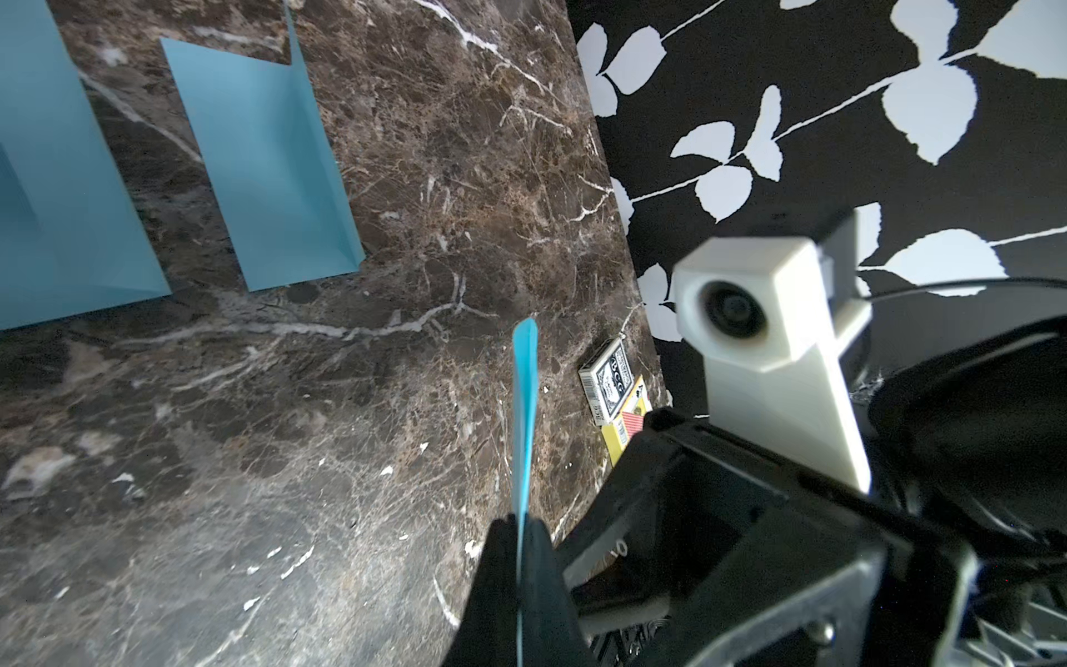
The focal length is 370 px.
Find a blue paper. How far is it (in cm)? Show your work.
Location: (246, 98)
Opposite edges: (206, 170), (324, 134)
Size in the image = √((324 - 206)² + (170 - 134)²) = 123 px
Real size ≈ 6.5 cm
Distance = focal length × real size / size in the image = 370 × 6.5 / 123 = 19.6 cm
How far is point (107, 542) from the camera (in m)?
0.14
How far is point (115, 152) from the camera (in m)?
0.16
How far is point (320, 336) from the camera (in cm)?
21.4
